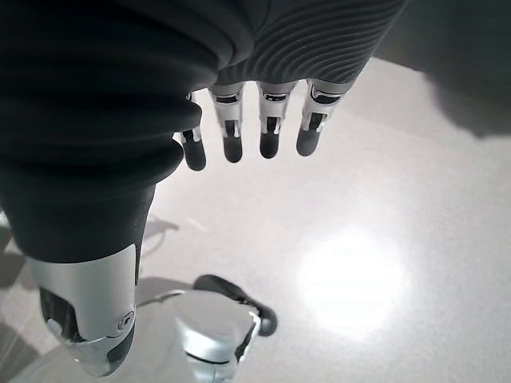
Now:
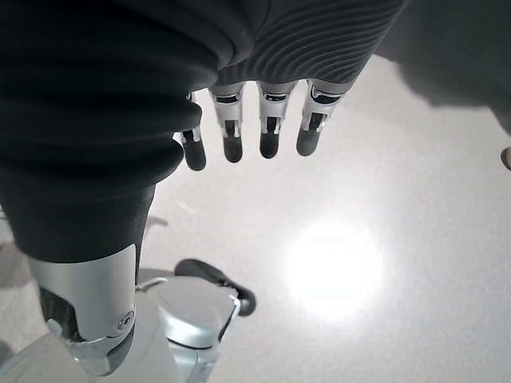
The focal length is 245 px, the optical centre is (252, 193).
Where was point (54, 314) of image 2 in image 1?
on the gripper
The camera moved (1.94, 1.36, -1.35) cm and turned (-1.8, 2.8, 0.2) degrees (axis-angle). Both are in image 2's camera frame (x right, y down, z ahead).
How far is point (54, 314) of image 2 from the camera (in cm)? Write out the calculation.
Match in image 1: it moves with the camera, so can't triangulate
Depth ≈ 7.6 cm
